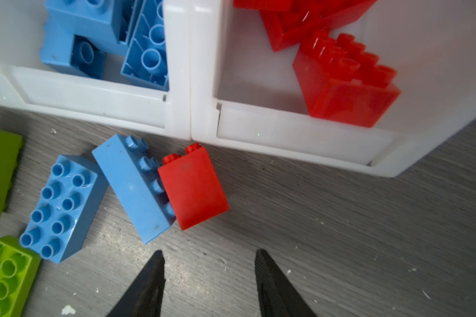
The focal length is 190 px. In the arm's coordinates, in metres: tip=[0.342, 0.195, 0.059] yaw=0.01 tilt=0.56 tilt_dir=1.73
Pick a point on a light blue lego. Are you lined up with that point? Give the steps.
Light blue lego: at (67, 52)
Where the gripper would land: (215, 229)
Offset right in the picture ≈ -0.088 m
Offset up in the picture ≈ 0.111 m
Picture right, in the arm's axes = (cos(yaw), sin(yaw)) = (cos(0.01), sin(0.01)) = (1.000, 0.010)
Picture up, in the arm's axes = (-sin(yaw), cos(yaw)) = (-0.010, 1.000)
Move = offset right · picture right + offset up · picture up = -0.088 · (1.000, 0.010) + 0.111 · (-0.010, 1.000) = (-0.089, 0.110) m
New position = tip + move = (0.342, 0.195) + (-0.089, 0.110) = (0.253, 0.305) m
Distance to move = √((-0.089)² + 0.110²) = 0.141 m
Lined up (within 0.02 m)? 0.141 ≥ 0.02, so no
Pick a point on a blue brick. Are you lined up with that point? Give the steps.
Blue brick: at (62, 216)
Where the gripper would land: (215, 229)
Offset right in the picture ≈ -0.105 m
Offset up in the picture ≈ 0.013 m
Picture right, in the arm's axes = (cos(yaw), sin(yaw)) = (cos(0.01), sin(0.01)) = (1.000, 0.010)
Picture up, in the arm's axes = (-sin(yaw), cos(yaw)) = (-0.010, 1.000)
Move = offset right · picture right + offset up · picture up = -0.105 · (1.000, 0.010) + 0.013 · (-0.010, 1.000) = (-0.105, 0.012) m
New position = tip + move = (0.342, 0.195) + (-0.105, 0.012) = (0.237, 0.207) m
Distance to move = √((-0.105)² + 0.012²) = 0.106 m
Lined up (within 0.02 m)? 0.106 ≥ 0.02, so no
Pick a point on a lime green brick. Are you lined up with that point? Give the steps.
Lime green brick: at (12, 264)
Where the gripper would land: (215, 229)
Offset right in the picture ≈ -0.154 m
Offset up in the picture ≈ -0.024 m
Picture right, in the arm's axes = (cos(yaw), sin(yaw)) = (cos(0.01), sin(0.01)) = (1.000, 0.010)
Picture up, in the arm's axes = (-sin(yaw), cos(yaw)) = (-0.010, 1.000)
Move = offset right · picture right + offset up · picture up = -0.154 · (1.000, 0.010) + (-0.024) · (-0.010, 1.000) = (-0.154, -0.026) m
New position = tip + move = (0.342, 0.195) + (-0.154, -0.026) = (0.188, 0.169) m
Distance to move = √((-0.154)² + (-0.026)²) = 0.156 m
Lined up (within 0.02 m)? 0.156 ≥ 0.02, so no
